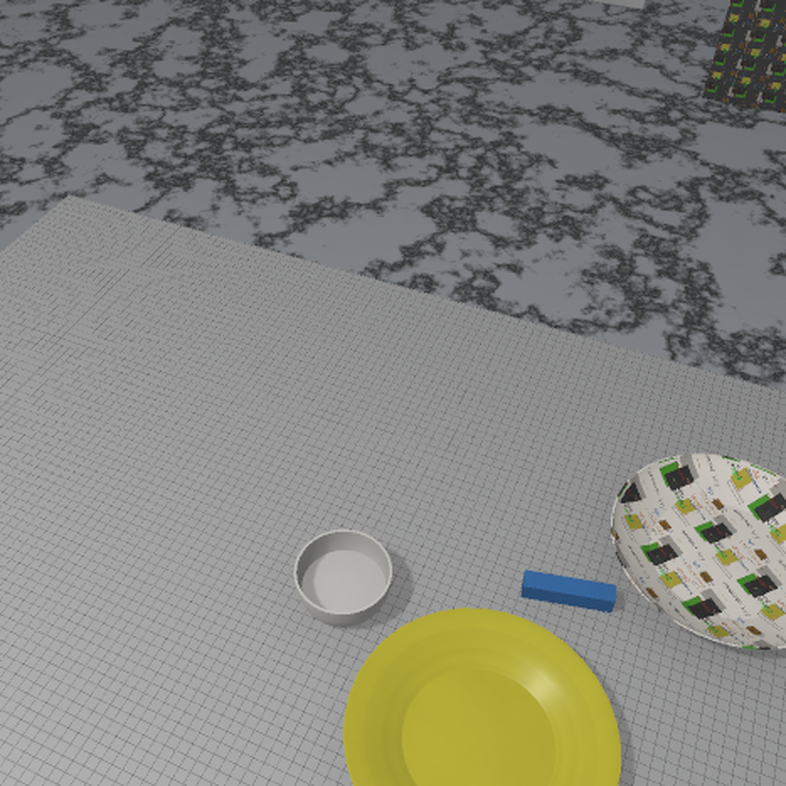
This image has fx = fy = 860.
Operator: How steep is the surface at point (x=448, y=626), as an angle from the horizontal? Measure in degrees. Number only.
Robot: 25
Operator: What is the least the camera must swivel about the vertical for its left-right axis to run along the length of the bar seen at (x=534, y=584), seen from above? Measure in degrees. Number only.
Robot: 10
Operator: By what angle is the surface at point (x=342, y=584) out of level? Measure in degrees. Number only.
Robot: 0
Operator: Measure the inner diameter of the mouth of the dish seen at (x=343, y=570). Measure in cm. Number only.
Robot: 7.1
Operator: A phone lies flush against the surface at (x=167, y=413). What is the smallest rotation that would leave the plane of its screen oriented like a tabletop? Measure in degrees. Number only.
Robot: 0
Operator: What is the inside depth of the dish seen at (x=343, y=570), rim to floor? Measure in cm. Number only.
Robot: 2.2
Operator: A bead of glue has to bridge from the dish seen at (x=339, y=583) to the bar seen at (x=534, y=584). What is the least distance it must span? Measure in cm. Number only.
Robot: 10.1
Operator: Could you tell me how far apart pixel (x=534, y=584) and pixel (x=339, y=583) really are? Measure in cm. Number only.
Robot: 15.0
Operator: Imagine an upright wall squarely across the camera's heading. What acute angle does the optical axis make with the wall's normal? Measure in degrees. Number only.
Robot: 46
